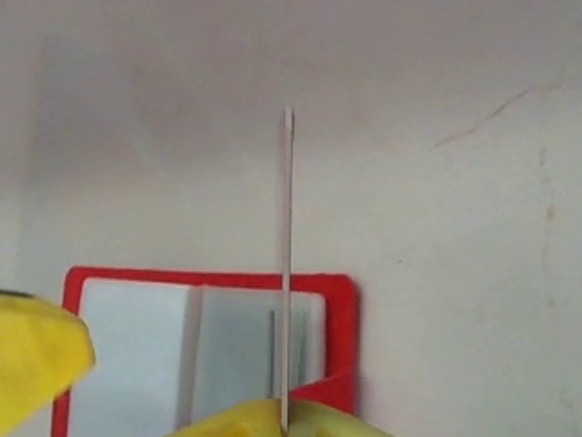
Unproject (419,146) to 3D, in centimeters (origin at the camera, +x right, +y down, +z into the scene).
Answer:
(4.0, -2.3, 22.5)

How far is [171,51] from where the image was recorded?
1.153ft

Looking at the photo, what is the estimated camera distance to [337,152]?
0.253 m

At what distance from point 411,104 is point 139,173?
0.175 meters

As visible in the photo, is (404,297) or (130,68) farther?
(130,68)

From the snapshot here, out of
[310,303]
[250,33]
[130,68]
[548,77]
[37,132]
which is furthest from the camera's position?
[37,132]

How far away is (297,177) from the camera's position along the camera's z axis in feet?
0.876

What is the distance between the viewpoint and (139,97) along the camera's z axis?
0.372 m

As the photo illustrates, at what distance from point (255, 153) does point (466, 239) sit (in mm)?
109

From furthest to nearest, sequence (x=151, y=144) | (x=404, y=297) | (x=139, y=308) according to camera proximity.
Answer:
1. (x=151, y=144)
2. (x=139, y=308)
3. (x=404, y=297)

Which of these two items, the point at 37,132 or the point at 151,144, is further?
the point at 37,132

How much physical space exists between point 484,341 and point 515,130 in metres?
0.059

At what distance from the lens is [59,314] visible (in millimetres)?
220

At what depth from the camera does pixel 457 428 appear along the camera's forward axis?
0.202 metres

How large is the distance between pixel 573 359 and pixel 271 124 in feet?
0.486

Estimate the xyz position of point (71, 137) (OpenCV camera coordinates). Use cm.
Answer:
(-13.4, -5.0, 43.2)

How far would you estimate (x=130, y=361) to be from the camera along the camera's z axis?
0.331 meters

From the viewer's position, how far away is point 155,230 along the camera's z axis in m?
0.340

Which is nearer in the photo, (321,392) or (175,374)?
(321,392)

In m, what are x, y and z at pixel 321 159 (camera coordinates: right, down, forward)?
(0.011, -0.022, 0.259)

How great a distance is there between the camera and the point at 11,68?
536 millimetres

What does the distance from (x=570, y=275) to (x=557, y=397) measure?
30mm
